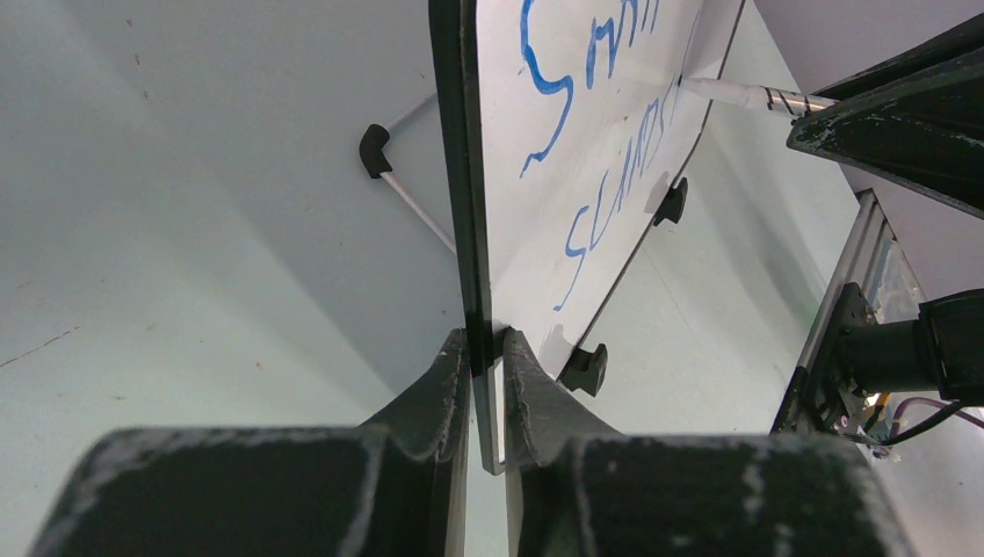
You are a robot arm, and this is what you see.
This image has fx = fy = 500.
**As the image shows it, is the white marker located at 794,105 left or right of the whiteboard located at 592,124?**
right

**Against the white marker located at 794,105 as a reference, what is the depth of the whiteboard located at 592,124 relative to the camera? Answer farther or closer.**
closer

